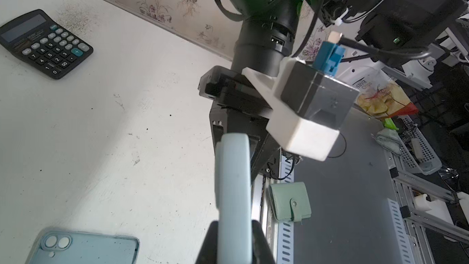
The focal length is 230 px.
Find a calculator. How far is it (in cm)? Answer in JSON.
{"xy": [33, 36], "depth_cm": 51.9}
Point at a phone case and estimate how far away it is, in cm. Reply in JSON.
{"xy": [76, 261], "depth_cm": 36.5}
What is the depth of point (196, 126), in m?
0.582
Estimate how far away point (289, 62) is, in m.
0.141
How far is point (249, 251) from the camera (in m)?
0.071
